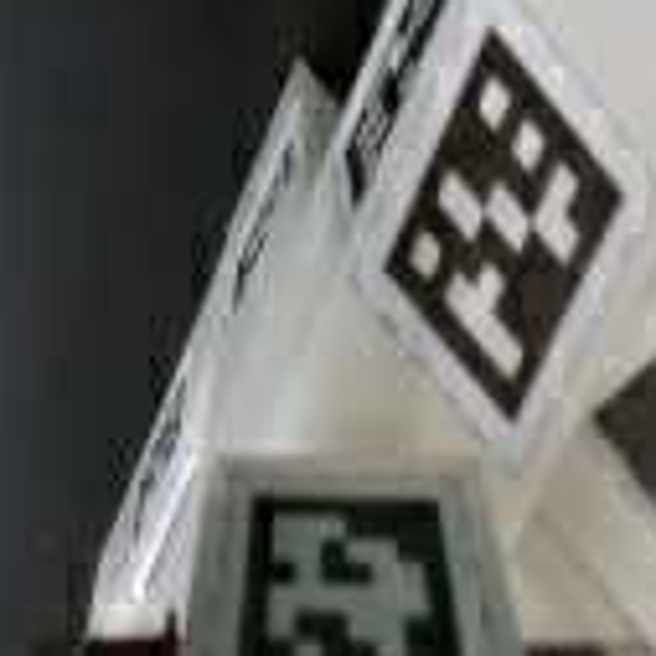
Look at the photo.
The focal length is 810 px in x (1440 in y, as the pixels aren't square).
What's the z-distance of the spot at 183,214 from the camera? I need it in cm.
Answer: 19.5 cm or so.
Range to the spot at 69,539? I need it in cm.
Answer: About 21.1 cm from the camera.
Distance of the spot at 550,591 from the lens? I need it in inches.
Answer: It's roughly 4.5 in from the lens.
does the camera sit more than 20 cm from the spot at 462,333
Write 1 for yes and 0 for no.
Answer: 0
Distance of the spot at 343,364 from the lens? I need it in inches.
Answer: Approximately 3.9 in.
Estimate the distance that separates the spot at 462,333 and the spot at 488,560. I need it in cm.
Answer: About 2.3 cm apart.
